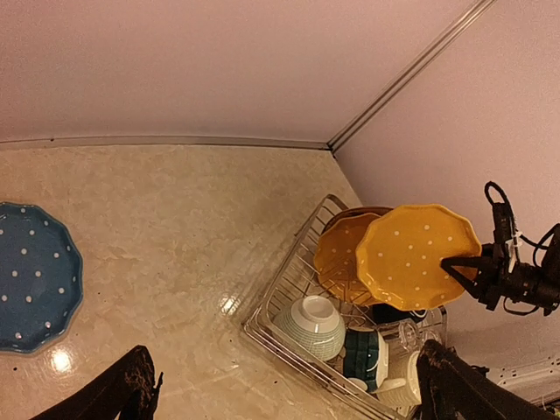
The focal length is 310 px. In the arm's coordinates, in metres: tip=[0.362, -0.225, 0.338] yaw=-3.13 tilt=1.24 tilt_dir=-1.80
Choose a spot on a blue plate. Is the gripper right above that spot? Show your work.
Blue plate: at (31, 276)
Where the gripper would land: (132, 398)
Error right in the image: about -0.164 m
Error up in the image: about 0.109 m
Image right, in the arm's axes = (cos(yaw), sin(yaw)) = (cos(-3.13), sin(-3.13)) = (-1.000, -0.012)
Image up, in the arm's axes = (-sin(yaw), cos(yaw)) = (0.012, -1.000)
Move = error right * image right + error up * image up = -0.164 * (-1.000, -0.012) + 0.109 * (0.012, -1.000) = (0.165, -0.107) m
Target = tip + move = (0.362, -0.225) + (0.165, -0.107) = (0.527, -0.332) m
Length of the move = sqrt(0.165^2 + (-0.107)^2) = 0.197 m
Lined up (within 0.02 m)? 0.197 >= 0.02, so no
